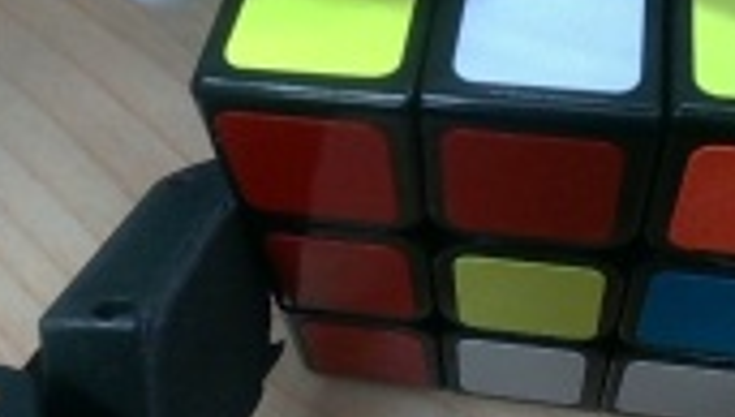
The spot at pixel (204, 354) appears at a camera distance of 2.9 in.
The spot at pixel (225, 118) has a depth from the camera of 2.8 in.
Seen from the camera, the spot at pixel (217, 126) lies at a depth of 2.8 in.
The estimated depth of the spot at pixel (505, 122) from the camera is 2.5 in.
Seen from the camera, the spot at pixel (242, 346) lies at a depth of 3.3 in.
